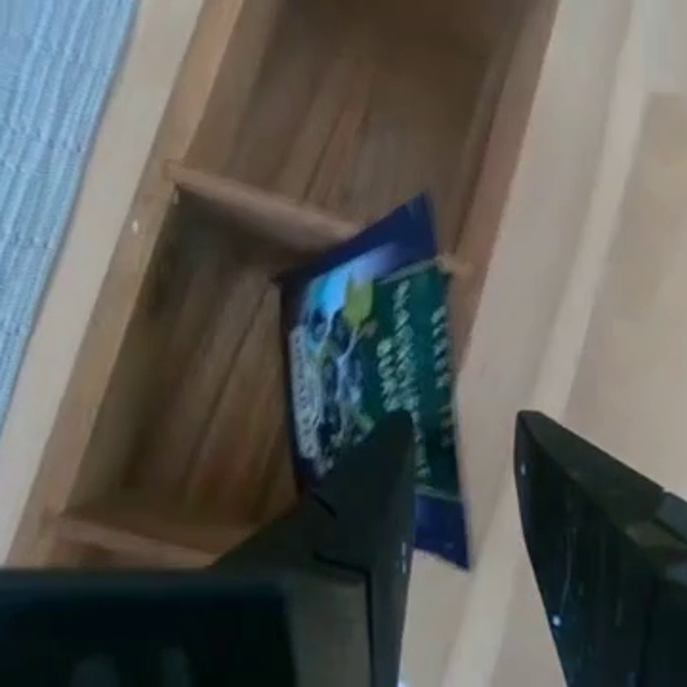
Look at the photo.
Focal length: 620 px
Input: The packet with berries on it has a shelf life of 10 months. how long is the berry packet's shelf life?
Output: The packet's shelf life is 10 months.
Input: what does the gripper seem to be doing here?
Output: It seems to be picking up or placing a blue and green packet at a compartment.
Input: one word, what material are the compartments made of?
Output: Wood
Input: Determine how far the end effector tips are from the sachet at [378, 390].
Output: Close to 2.1 cm.
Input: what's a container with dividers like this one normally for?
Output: It keeps small items sorted in separate sections.
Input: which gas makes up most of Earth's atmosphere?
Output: Nitrogen
